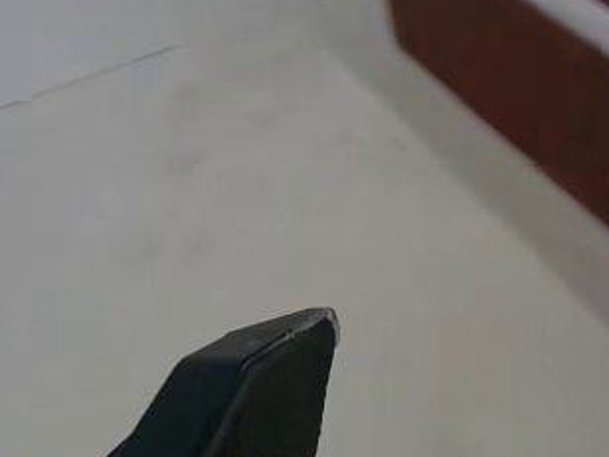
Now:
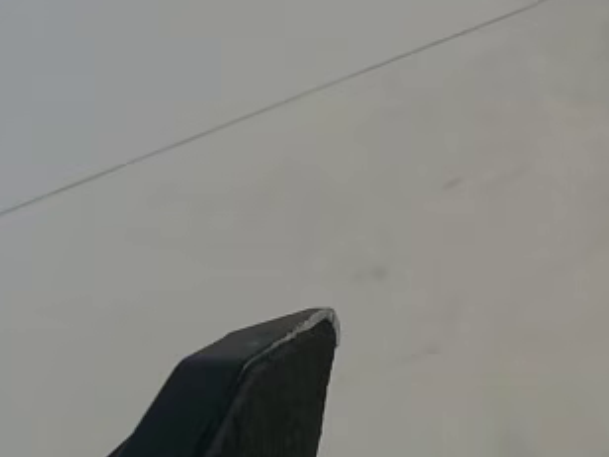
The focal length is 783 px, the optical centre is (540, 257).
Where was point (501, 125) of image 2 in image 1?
[33, 197]
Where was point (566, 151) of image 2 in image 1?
[89, 221]
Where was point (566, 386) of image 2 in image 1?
out of view
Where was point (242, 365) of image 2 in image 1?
on the gripper
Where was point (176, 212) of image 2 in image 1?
out of view
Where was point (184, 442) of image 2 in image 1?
on the gripper
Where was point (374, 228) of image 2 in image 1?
out of view
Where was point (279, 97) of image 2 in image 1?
out of view
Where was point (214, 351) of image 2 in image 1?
on the gripper
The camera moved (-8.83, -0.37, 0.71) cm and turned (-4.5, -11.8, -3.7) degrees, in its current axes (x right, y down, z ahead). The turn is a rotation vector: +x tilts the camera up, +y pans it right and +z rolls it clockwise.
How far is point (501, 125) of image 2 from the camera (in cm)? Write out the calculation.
In image 1: (33, 197)
Lens distortion: too large to triangulate
Depth ≈ 25.0 cm
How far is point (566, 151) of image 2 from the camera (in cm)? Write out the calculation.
In image 1: (89, 221)
Lens distortion: too large to triangulate
Depth ≈ 23.5 cm
